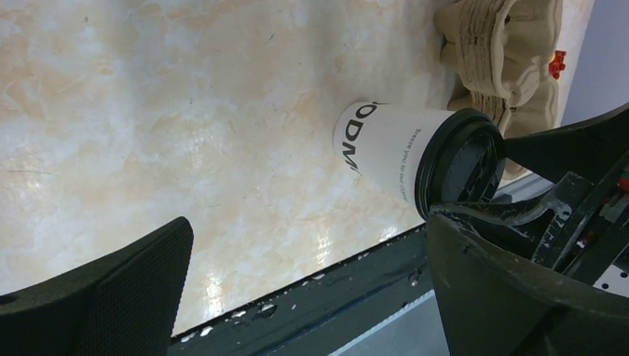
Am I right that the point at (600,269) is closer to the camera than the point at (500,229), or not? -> yep
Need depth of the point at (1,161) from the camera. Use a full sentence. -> The distance between the lens and the point at (1,161) is 21.6 centimeters.
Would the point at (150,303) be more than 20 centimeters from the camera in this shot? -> nope
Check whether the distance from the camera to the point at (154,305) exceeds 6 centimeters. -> yep
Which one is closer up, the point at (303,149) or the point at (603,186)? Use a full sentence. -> Of the point at (603,186) and the point at (303,149), the one nearer the lens is the point at (603,186).
